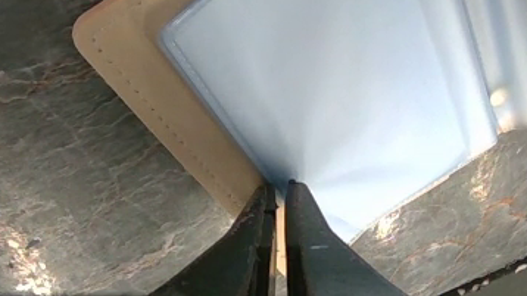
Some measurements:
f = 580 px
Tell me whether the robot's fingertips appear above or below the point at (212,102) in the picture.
below
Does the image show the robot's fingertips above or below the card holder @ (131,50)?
below
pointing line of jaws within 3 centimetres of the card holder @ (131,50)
no
